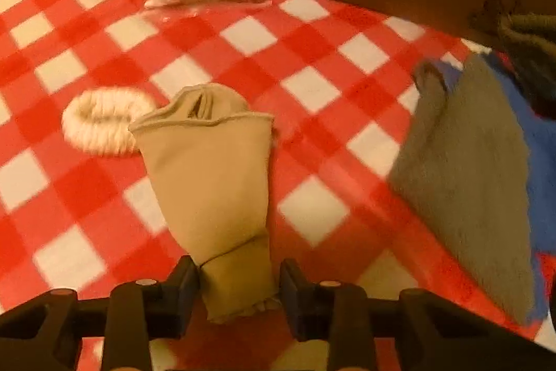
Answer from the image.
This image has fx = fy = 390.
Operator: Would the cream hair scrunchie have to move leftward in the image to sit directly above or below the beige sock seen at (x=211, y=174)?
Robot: no
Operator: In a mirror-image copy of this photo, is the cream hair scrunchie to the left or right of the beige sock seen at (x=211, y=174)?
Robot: right
